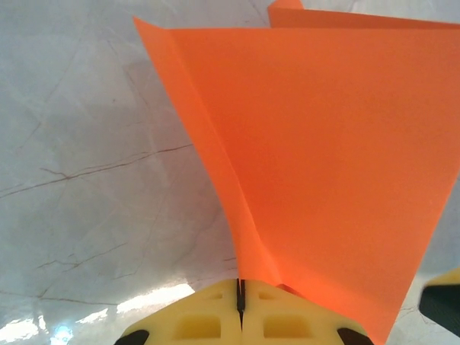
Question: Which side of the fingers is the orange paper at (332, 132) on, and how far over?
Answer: 1.4 in right

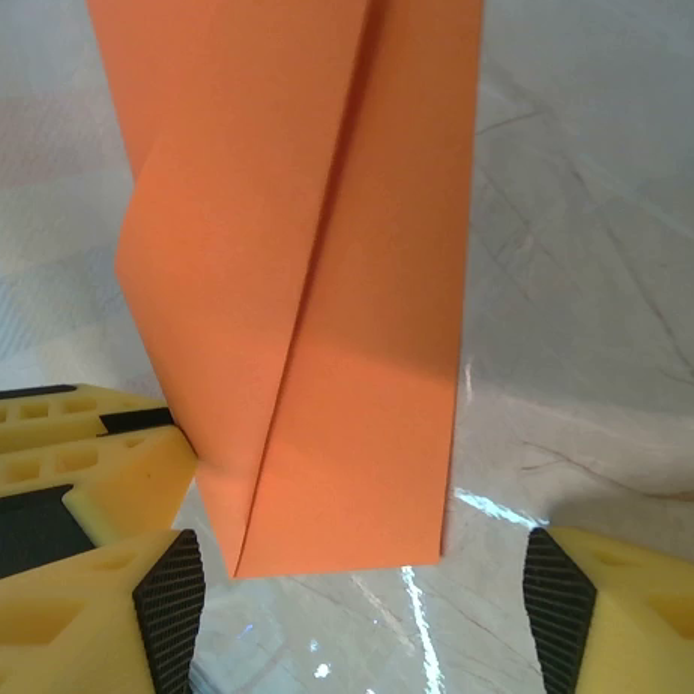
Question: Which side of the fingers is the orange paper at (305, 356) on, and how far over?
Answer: 0.4 in left

